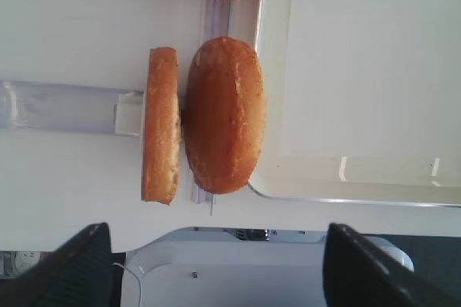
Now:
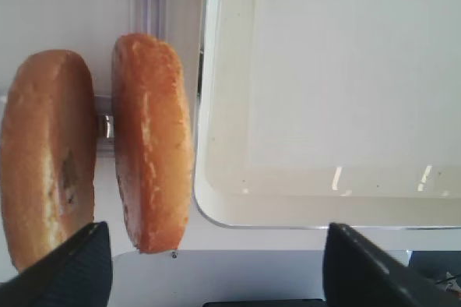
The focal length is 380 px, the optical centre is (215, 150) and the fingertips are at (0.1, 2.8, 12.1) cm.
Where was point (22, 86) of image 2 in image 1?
[158, 59]
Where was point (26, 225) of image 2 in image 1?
[161, 143]
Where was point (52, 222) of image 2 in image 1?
[176, 144]
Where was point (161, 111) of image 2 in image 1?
[246, 74]
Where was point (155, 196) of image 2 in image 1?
[243, 129]
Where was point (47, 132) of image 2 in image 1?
[176, 85]
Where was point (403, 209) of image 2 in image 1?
[402, 192]
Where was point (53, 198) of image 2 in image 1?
[177, 128]
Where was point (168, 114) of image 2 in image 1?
[251, 76]
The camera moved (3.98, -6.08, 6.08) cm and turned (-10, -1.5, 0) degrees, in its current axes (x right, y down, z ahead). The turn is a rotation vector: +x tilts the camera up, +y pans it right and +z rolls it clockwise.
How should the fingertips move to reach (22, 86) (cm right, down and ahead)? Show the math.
In image 1: (158, 59)
Lens distortion: small
Corrected for the turn = (158, 59) rotated by (10, 1.5, 0) degrees = (165, -14)
Parallax in x = 165 − 22 = 143 px
Pixels from centre = 165 − 215 = -50 px
Depth = (focal length × move right − pixels from centre × move ahead) ÷ parallax = (380 × 3.98 − (-50) × 6.08) ÷ 143 = (1512.4 − (-304)) ÷ 143 = 1816.4 ÷ 143 = 12.7 cm
Right of the camera = (x − centre x) × depth ÷ focal length = (22 − 215) × 12.7 ÷ 380 = -6.5 cm
Down from the camera = (y − centre y) × depth ÷ focal length = (86 − 150) × 12.7 ÷ 380 = -2.1 cm
From the fingertips = (right, down, depth) − fingertips = (-6.5, -2.1, 12.7) − (0.1, 2.8, 12.1) = (-6.6, -4.9, 0.6) cm
Would closing now pinch that exact spot? no
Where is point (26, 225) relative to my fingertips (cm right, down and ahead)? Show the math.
In image 1: (161, 143)
Lens distortion: small
Corrected for the turn = (161, 143) rotated by (10, 1.5, 0) degrees = (170, 76)
Parallax in y = 76 − 225 = -149 px
Pixels from centre = 76 − 150 = -74 px
Depth = (focal length × move down − pixels from centre × move ahead) ÷ parallax = (380 × (-6.08) − (-74) × 6.08) ÷ (-149) = (-2310.4 − (-449.92)) ÷ (-149) = -1860.48 ÷ (-149) = 12.5 cm
Right of the camera = (x − centre x) × depth ÷ focal length = (26 − 215) × 12.5 ÷ 380 = -6.2 cm
Down from the camera = (y − centre y) × depth ÷ focal length = (225 − 150) × 12.5 ÷ 380 = 2.5 cm
From the fingertips = (right, down, depth) − fingertips = (-6.2, 2.5, 12.5) − (0.1, 2.8, 12.1) = (-6.3, -0.3, 0.4) cm
Would closing now pinch that exact spot? no
